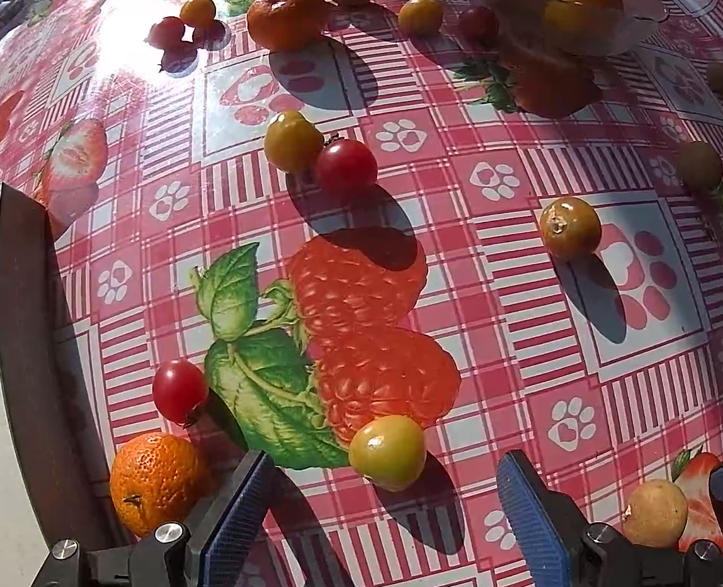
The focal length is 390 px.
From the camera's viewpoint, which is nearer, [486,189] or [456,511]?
[456,511]

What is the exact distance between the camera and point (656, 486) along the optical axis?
0.295 ft

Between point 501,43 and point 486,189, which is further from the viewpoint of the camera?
point 501,43

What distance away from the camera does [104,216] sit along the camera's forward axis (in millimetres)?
147

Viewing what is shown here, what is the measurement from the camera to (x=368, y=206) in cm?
13.8

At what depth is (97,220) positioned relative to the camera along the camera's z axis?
0.146 meters

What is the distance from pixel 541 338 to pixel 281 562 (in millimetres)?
117

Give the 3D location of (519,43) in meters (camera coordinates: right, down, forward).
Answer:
(0.079, -0.138, 0.165)

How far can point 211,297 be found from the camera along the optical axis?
0.132 m

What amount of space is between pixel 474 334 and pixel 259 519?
0.289 feet

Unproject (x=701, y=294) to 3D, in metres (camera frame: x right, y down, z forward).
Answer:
(0.149, -0.007, 0.123)

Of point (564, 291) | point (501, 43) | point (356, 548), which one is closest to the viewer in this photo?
point (356, 548)

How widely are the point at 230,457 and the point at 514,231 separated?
12.7 centimetres

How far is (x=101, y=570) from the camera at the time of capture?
0.183 feet

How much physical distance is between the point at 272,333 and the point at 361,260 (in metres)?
0.039

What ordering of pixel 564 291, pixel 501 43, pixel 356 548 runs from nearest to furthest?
pixel 356 548, pixel 564 291, pixel 501 43

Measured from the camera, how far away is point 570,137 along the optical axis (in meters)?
0.146

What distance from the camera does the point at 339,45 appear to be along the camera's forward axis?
166 mm

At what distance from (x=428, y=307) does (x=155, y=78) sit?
0.192 m

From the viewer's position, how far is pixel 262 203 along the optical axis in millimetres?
141

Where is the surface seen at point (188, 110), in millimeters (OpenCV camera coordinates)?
(-83, -91, 160)

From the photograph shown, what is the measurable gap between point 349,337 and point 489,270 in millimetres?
53
